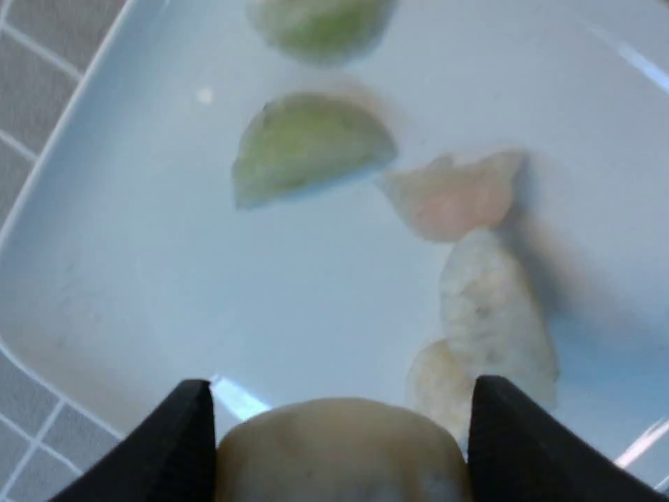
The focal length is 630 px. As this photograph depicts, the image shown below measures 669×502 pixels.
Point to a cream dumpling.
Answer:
(342, 447)

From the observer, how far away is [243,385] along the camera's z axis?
0.245 m

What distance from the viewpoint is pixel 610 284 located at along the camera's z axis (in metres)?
0.217

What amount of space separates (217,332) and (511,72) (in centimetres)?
13.8

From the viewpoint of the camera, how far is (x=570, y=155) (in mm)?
207

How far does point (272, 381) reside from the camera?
243 millimetres

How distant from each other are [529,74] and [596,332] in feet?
0.297

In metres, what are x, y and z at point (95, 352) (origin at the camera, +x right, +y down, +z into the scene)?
(-0.095, 0.040, 0.248)

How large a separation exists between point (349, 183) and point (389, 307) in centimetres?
4.7

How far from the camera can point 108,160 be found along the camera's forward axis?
221mm

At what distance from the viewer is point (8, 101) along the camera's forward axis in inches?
8.69

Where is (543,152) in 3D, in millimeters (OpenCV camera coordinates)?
(67, -32, 208)

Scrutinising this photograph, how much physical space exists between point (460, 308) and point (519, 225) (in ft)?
0.113

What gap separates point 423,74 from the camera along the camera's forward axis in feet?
0.670

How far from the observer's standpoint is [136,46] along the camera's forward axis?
0.207 meters
